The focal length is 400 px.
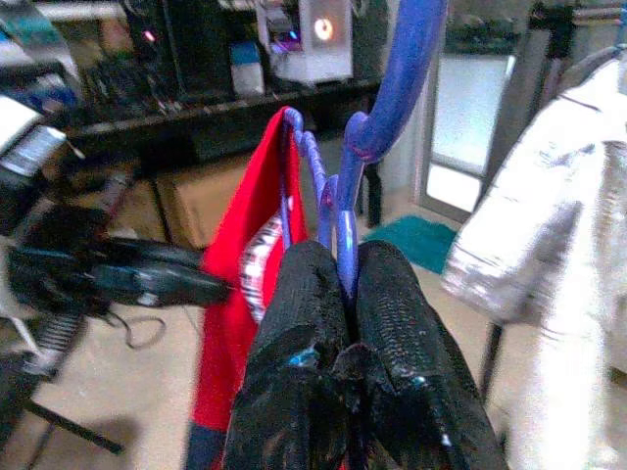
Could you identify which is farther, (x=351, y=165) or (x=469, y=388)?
(x=351, y=165)

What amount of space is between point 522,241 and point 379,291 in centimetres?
46.3

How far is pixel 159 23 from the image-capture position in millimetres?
1017

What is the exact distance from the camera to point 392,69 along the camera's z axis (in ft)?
0.21

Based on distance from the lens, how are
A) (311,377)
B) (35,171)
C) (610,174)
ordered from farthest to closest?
(610,174) > (35,171) > (311,377)

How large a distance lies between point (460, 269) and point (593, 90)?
0.26 m

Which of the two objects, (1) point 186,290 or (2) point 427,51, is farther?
(1) point 186,290

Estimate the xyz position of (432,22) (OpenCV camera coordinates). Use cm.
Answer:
(1.8, -3.2, 5.9)

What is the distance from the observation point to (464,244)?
1.710 feet

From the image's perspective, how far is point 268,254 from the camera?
0.21m

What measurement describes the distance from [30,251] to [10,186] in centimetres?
4.2

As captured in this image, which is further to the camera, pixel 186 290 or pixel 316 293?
pixel 186 290

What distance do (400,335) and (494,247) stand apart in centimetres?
47.9

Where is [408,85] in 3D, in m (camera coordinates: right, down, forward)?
(0.015, -0.023, 0.063)

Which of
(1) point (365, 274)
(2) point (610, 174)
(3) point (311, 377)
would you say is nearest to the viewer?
(3) point (311, 377)

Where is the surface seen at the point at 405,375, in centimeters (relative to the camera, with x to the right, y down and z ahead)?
(1.3, 2.1, 5.6)

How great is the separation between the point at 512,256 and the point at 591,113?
0.577 ft

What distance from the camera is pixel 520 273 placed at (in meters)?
0.49

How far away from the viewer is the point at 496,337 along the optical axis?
71.0 centimetres

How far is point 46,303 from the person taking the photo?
0.21m

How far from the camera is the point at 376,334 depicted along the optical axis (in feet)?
0.21

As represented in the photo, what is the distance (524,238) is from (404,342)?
46.9 cm

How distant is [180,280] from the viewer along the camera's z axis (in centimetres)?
20.7
